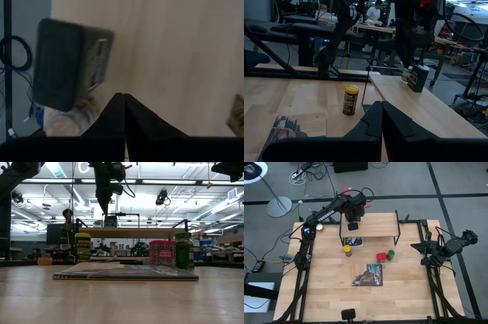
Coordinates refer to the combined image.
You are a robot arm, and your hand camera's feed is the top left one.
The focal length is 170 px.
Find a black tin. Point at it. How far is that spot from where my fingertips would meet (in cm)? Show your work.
Where the fingertips would meet: at (124, 101), depth ~ 11.0 cm
Black tin: at (71, 62), depth ~ 9.8 cm
Forward = object depth - fingertip depth = 9.8 - 11.0 = -1.2 cm
Right of the fingertips ~ -3.2 cm
Down from the fingertips ~ -2.5 cm
Distance = sqrt(forward**2 + right**2 + down**2) = sqrt((-1.2)**2 + (-3.2)**2 + (-2.5)**2) = 4.2 cm
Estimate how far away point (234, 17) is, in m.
0.140
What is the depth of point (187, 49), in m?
0.154
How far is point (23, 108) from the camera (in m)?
1.384
